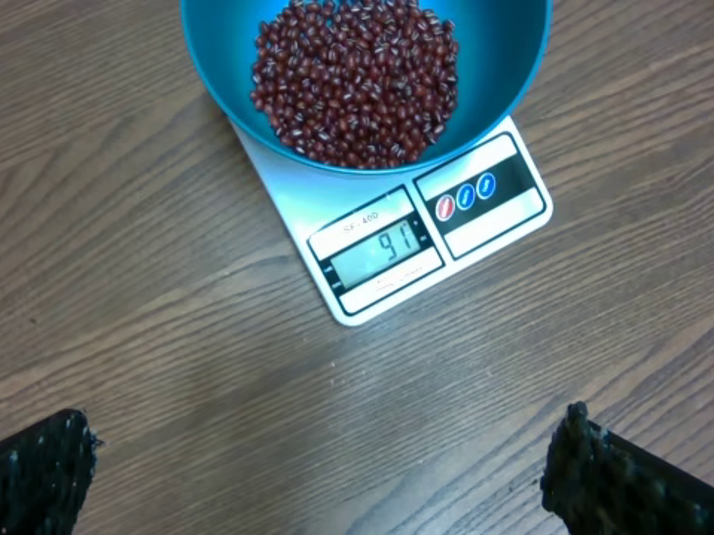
Q: Say the depth of the scale seen at (432, 240). A rough figure will do.
A: About 296 millimetres
Q: For this image, is the camera closer to the bowl seen at (506, 61) or not, when compared with pixel (301, 390)?
A: Yes
Q: Quick one: depth of pixel (594, 69)? A rough figure will do.
A: About 332 millimetres
Q: Tell me the distance between the bowl seen at (506, 61) and the scale seen at (432, 240). A rough figure will do.
A: About 104 millimetres
Q: If I'm looking through this camera, how far away is pixel (255, 164)? A rough figure will do.
A: About 290 millimetres
Q: What's the range from the camera to pixel (473, 162)? A rough figure will do.
A: About 298 millimetres
Q: How far from the camera would you say pixel (256, 464) is? A rough figure will do.
A: About 292 millimetres
Q: If I drew a straight line from pixel (594, 69) to pixel (415, 260), how long would it be? A rough figure will do.
A: About 183 millimetres
